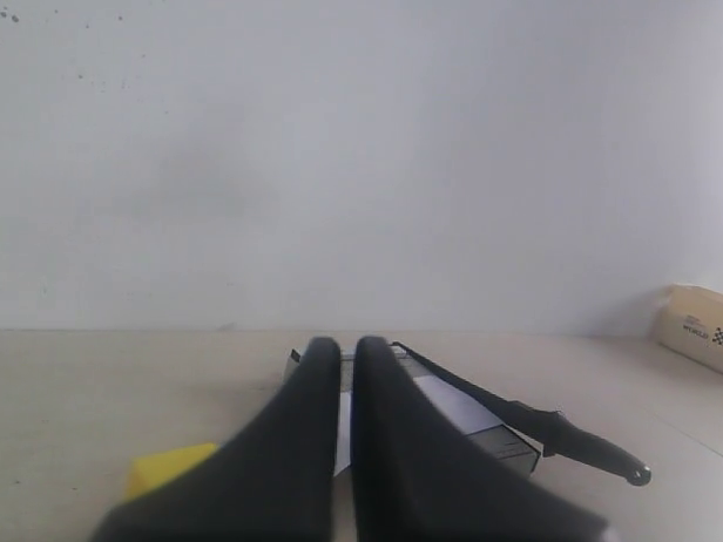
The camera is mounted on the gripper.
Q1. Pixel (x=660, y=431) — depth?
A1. Around 33.1 inches

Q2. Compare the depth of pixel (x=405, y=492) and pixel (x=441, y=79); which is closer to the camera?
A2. Pixel (x=405, y=492)

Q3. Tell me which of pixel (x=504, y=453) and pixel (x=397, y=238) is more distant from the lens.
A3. Pixel (x=397, y=238)

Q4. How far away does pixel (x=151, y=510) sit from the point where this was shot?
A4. Around 2.2 inches

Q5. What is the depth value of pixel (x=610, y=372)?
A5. Around 40.9 inches

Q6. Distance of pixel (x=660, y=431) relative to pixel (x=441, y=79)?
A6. Around 23.3 inches

